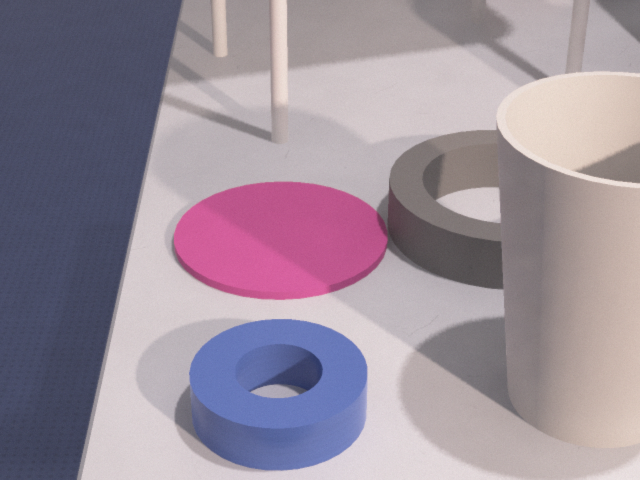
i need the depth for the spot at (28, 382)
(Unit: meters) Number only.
1.750
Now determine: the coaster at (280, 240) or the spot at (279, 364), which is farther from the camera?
coaster at (280, 240)
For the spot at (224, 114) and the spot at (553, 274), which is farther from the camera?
spot at (224, 114)
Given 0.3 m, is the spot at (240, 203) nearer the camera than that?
no
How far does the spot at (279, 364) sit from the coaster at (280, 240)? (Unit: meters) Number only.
0.099
